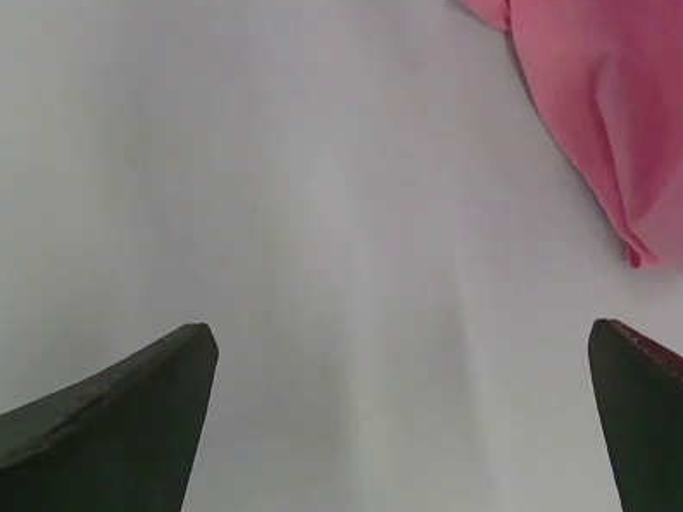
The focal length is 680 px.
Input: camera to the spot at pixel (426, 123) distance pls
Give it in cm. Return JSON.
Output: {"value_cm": 24.8}
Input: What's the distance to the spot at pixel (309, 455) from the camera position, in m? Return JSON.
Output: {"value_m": 0.216}
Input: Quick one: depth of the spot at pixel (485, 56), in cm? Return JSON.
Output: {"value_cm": 25.8}
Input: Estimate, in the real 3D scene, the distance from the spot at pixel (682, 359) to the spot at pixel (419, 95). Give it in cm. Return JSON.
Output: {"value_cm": 15.9}
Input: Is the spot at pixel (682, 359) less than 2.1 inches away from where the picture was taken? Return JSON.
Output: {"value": false}
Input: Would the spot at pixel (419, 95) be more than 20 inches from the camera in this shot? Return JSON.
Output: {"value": false}
